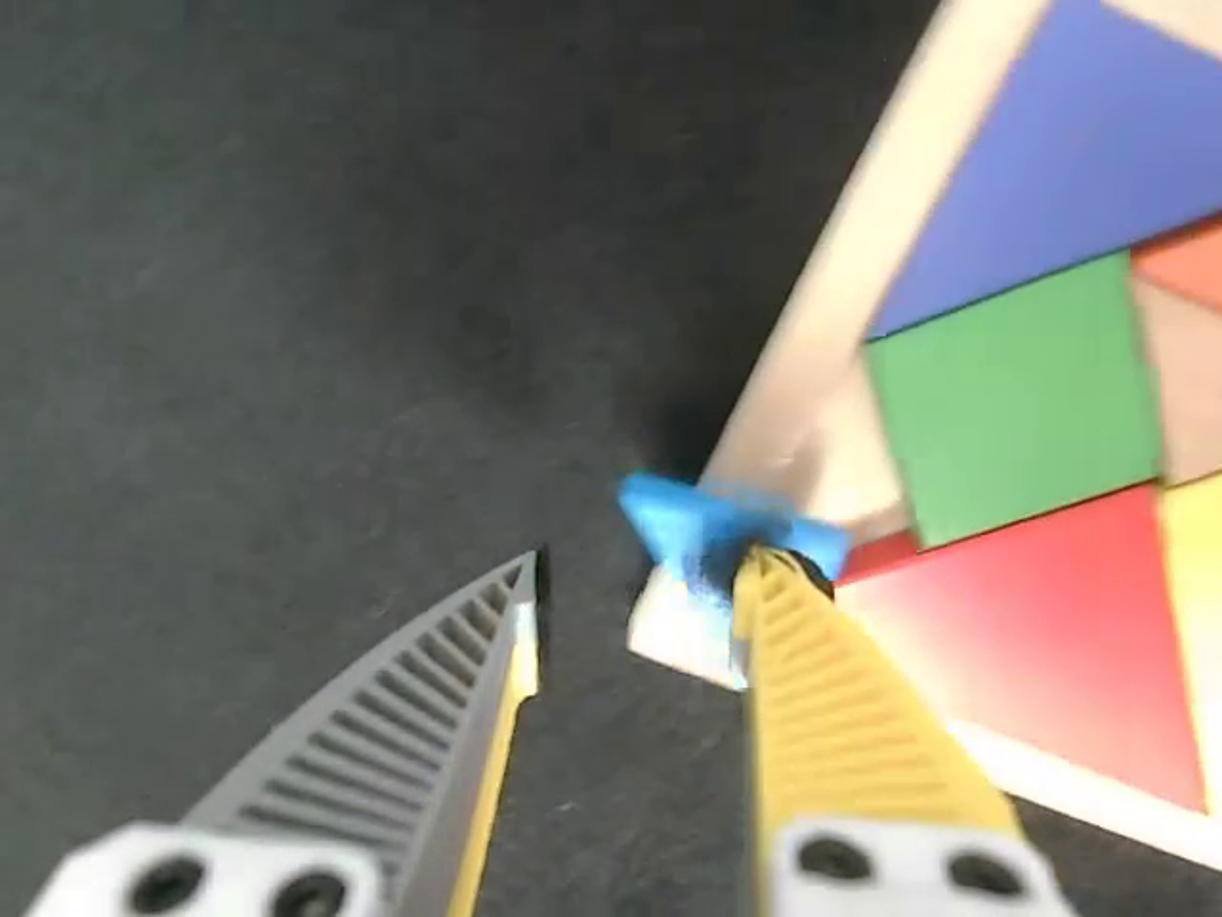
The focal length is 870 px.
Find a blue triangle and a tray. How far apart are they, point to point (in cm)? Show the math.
Blue triangle: pixel (711, 524), depth ≈ 12.5 cm
Tray: pixel (823, 247), depth ≈ 11.9 cm
Gap in the image plane ≈ 4.1 cm
Depth gap = 12.5 - 11.9 = 0.6 cm
Distance = √(gap in the image plane² + depth gap²) = √(4.1² + 0.6²) = 4.1 cm
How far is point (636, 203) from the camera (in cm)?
11.9
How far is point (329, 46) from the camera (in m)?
0.113
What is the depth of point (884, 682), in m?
0.098
